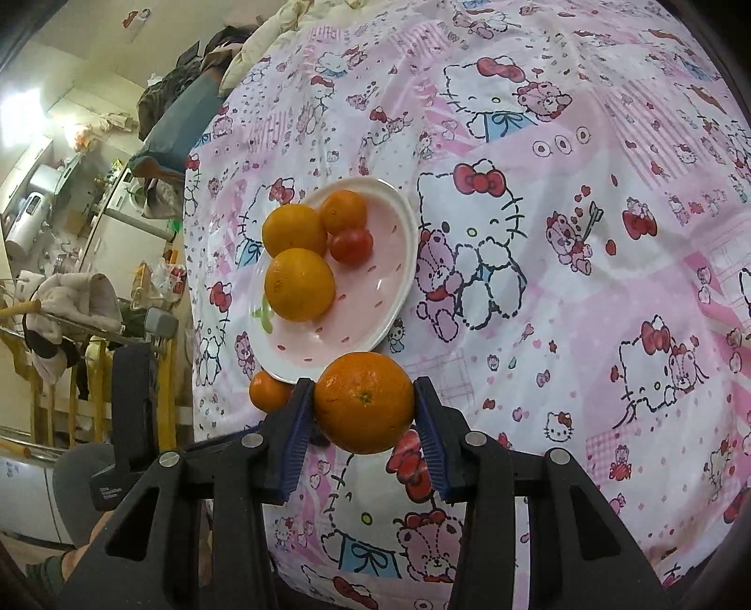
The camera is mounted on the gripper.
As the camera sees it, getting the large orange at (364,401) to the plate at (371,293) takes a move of 0.01 m right, 0.05 m up and 0.13 m forward.
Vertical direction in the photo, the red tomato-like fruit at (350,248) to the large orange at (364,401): down.
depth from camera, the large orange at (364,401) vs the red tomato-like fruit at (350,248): closer
